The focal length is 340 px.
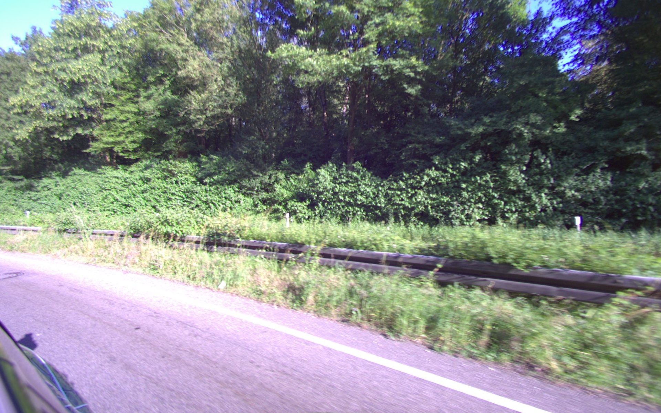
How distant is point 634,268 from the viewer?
3133 mm

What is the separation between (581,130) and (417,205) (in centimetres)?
713

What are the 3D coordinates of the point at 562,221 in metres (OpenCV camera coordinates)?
(8.42, 0.55, 12.19)

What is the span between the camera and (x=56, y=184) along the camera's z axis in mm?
39061

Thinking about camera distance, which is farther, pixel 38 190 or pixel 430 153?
pixel 38 190

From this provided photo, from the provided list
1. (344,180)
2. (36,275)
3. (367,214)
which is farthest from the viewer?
(344,180)

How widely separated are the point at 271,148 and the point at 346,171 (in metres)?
6.17

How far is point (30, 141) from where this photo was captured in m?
35.5

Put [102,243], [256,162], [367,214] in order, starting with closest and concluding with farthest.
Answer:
[102,243] < [367,214] < [256,162]

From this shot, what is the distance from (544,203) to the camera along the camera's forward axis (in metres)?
12.6

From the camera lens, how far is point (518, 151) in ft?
43.8

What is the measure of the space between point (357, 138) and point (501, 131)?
354 inches

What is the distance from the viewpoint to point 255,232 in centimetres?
700

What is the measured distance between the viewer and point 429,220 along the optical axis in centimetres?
1574

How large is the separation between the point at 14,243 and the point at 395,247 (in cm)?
1367

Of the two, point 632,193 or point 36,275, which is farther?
point 632,193

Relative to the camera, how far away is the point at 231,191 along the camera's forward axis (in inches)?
960

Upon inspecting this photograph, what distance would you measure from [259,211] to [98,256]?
46.4 feet

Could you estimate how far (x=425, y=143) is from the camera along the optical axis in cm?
1813

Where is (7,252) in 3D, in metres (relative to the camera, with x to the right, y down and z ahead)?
(-10.45, 1.49, 11.30)

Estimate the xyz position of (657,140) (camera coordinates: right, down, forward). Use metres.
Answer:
(11.33, -2.16, 11.72)

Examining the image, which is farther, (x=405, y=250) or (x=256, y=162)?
(x=256, y=162)

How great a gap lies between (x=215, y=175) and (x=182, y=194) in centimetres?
324
